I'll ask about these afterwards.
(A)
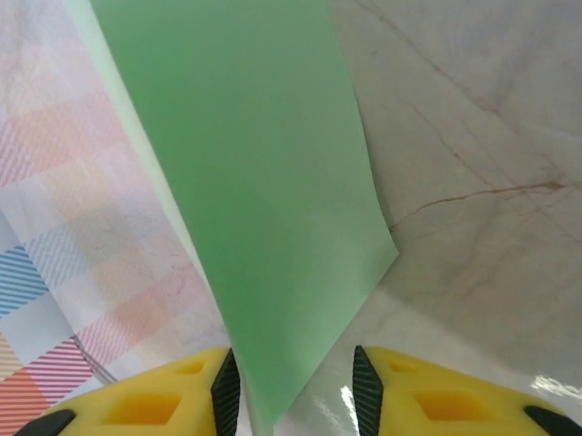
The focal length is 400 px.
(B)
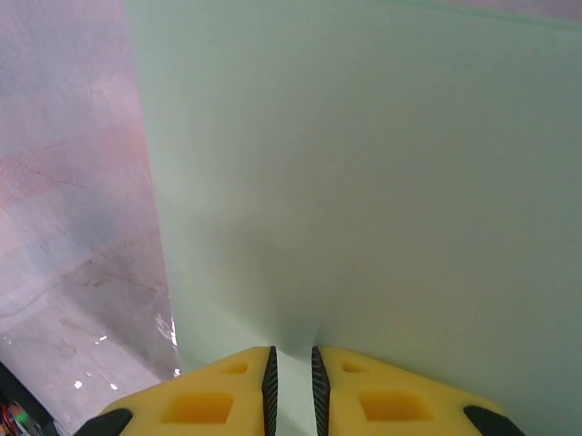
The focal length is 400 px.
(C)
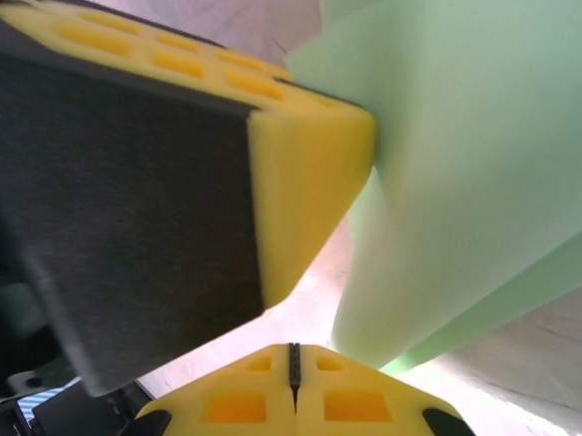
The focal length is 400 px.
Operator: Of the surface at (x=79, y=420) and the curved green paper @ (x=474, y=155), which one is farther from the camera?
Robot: The surface at (x=79, y=420).
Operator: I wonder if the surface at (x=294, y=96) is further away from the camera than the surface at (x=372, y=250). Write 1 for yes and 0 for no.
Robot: 0
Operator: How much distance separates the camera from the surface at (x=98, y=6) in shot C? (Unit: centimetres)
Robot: 7.6 centimetres.
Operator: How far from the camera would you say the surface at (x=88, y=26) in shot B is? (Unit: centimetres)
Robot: 8.8 centimetres.
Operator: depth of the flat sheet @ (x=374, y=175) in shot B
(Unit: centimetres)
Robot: 6.4 centimetres.
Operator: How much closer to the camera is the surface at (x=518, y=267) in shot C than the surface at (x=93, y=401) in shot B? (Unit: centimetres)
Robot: 15.6 centimetres.
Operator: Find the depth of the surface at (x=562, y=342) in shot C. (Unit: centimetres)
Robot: 7.3 centimetres.
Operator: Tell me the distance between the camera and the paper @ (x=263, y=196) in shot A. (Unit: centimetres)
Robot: 8.7 centimetres.
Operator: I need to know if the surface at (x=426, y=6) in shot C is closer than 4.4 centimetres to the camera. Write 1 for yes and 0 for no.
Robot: 0
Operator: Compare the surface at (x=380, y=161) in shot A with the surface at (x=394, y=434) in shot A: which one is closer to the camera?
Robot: The surface at (x=394, y=434) in shot A.
